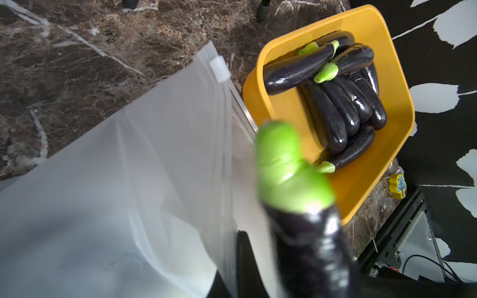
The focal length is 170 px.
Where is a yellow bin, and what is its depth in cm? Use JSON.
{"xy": [355, 180], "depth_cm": 28.2}
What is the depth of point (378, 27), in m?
0.333
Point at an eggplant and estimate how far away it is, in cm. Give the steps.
Pixel: (284, 73)
Endpoints: (298, 55), (306, 78)
Size in pixels = √((306 − 298)² + (78 − 55)²) = 24 px
Actual size ≈ 3.5 cm
Depth = focal length × actual size / size in pixels = 170 × 3.5 / 24 = 24.8 cm
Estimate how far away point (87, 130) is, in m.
0.178
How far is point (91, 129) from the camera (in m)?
0.179
